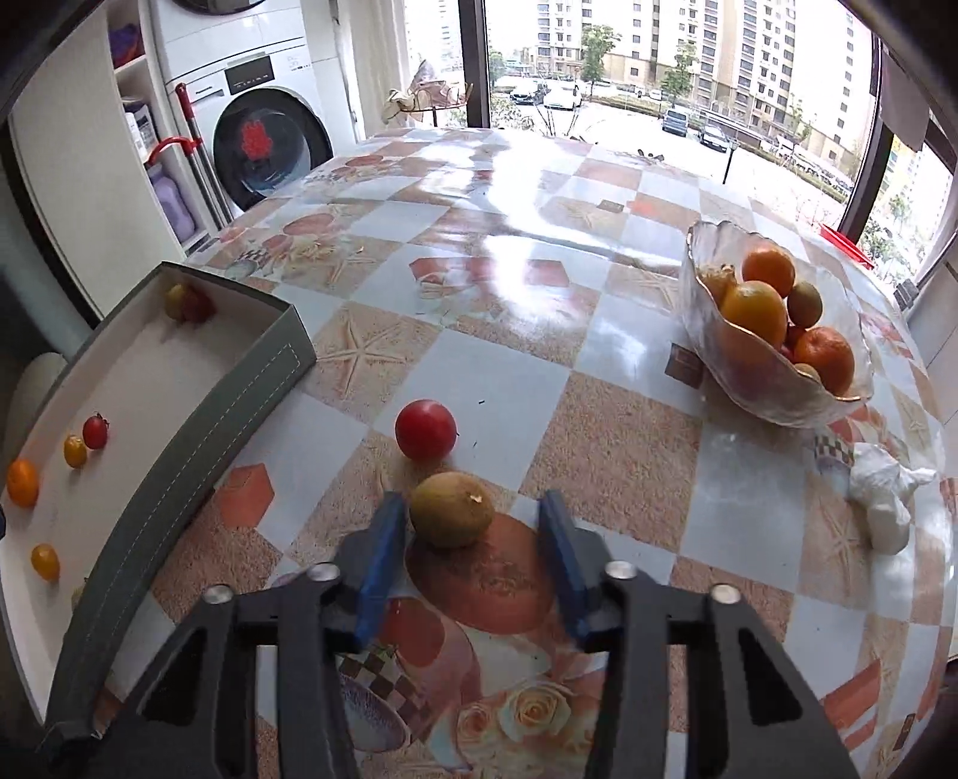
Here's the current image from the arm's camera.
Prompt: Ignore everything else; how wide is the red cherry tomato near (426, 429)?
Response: 21 millimeters.

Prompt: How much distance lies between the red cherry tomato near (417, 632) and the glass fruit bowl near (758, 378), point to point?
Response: 160 millimeters.

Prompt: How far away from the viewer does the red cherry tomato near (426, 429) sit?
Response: 126 millimeters.

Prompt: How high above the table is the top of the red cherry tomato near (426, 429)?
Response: 21 millimeters.

